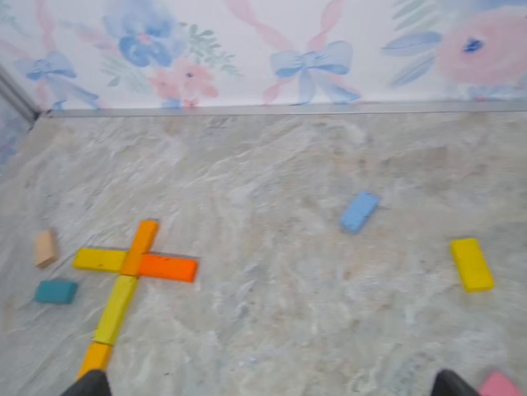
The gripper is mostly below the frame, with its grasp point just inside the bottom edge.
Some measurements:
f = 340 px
Query: Would you say the loose yellow block is less than 180 millimeters from the gripper's fingertips? Write 1 for yes and 0 for no.
Result: 0
